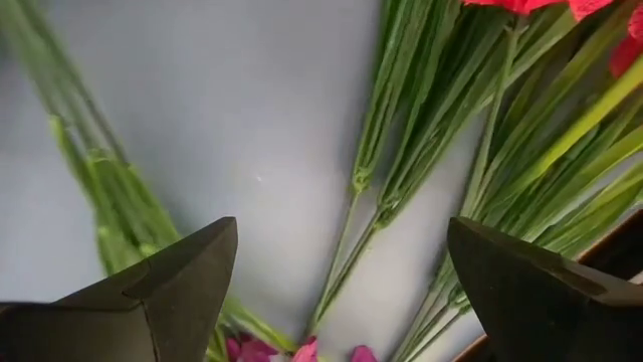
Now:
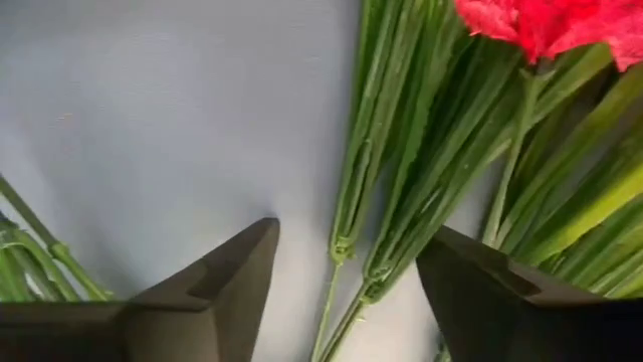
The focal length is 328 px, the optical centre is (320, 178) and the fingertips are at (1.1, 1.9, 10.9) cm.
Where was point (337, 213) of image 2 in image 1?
[359, 147]
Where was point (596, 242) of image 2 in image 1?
[566, 172]
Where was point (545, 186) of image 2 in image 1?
[528, 128]
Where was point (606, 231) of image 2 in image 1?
[572, 162]
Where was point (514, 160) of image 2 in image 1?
[498, 107]
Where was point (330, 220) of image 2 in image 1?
[352, 155]
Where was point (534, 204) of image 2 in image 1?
[519, 144]
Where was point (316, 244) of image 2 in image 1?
[339, 177]
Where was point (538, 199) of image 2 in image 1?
[522, 140]
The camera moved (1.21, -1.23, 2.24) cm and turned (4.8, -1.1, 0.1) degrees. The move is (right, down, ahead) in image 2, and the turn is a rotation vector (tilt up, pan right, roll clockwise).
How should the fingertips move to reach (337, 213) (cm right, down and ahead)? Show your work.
Same point in image 1: (359, 147)
Lens distortion: small
Without the rotation = (359, 147) rotated by (-4.8, 1.1, -0.1) degrees = (365, 174)
Parallax in y = 174 - 213 = -39 px
Pixels from centre = 174 - 178 = -4 px
Depth = (focal length * move down - pixels from centre * move ahead) / parallax = (328 * (-1.23) - (-4) * 2.24) / (-39) = (-403.44 - (-8.96)) / (-39) = -394.48 / (-39) = 10.1 cm
Right of the camera = (x - centre x) * depth / focal length = (337 - 320) * 10.1 / 328 = 0.5 cm
Down from the camera = (y - centre y) * depth / focal length = (213 - 178) * 10.1 / 328 = 1.1 cm
Offset = (right, down, depth) - fingertips = (0.5, 1.1, 10.1) - (1.1, 1.9, 10.9) = (-0.6, -0.8, -0.8) cm
Would the fingertips close on that exact spot? maybe
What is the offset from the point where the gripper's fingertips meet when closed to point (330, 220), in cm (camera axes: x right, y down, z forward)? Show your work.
Same point in image 1: (352, 155)
Lens distortion: small
Without the rotation = (352, 155) rotated by (-4.8, 1.1, -0.1) degrees = (358, 182)
Parallax in y = 182 - 220 = -38 px
Pixels from centre = 182 - 178 = 4 px
Depth = (focal length * move down - pixels from centre * move ahead) / parallax = (328 * (-1.23) - 4 * 2.24) / (-38) = (-403.44 - 8.96) / (-38) = -412.4 / (-38) = 10.9 cm
Right of the camera = (x - centre x) * depth / focal length = (330 - 320) * 10.9 / 328 = 0.3 cm
Down from the camera = (y - centre y) * depth / focal length = (220 - 178) * 10.9 / 328 = 1.4 cm
Offset = (right, down, depth) - fingertips = (0.3, 1.4, 10.9) - (1.1, 1.9, 10.9) = (-0.8, -0.5, 0.0) cm
Would the fingertips close on that exact spot? yes
